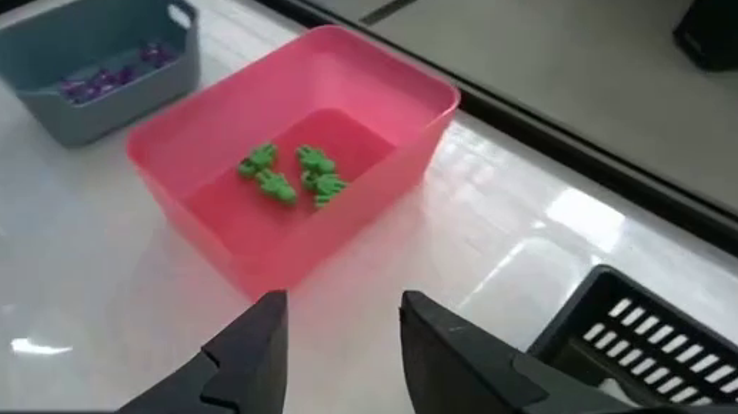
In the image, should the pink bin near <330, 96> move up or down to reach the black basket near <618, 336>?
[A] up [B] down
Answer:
[B]
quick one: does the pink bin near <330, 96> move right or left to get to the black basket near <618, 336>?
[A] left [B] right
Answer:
[B]
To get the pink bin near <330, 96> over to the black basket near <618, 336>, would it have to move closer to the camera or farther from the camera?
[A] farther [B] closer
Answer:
[B]
